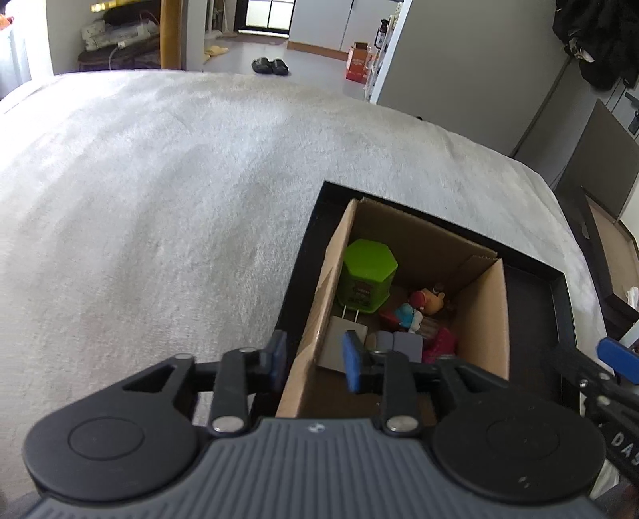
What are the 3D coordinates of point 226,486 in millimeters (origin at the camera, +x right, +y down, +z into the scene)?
(-16, 40, 41)

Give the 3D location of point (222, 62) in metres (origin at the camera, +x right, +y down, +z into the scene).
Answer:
(-0.677, -1.505, 1.736)

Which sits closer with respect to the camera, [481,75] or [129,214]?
[129,214]

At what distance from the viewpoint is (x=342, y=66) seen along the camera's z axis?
6.610 feet

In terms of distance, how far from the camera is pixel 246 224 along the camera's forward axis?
0.332 metres

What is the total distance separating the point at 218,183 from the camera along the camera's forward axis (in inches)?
14.35

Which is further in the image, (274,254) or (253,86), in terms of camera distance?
(253,86)

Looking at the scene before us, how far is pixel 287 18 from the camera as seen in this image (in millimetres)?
2177

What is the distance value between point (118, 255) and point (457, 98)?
1.664 metres

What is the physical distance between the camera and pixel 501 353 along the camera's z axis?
0.194m

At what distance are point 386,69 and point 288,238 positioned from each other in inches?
56.26

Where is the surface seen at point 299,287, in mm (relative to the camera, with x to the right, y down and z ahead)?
(-14, 20, 281)

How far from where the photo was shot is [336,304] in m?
0.279

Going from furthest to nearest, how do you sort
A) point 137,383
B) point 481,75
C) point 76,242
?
point 481,75 > point 76,242 > point 137,383

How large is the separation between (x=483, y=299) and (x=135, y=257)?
35.7 cm

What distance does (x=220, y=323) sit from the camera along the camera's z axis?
0.262 metres

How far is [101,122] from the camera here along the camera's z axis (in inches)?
16.57

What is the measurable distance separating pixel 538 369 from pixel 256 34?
10.855ft

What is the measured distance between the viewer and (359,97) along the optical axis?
1710mm

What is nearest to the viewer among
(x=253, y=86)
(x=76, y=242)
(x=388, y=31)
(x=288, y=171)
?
(x=76, y=242)

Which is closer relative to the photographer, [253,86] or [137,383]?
[137,383]

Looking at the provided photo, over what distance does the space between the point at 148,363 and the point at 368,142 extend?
0.497 meters

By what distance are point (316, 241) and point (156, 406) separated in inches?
10.76
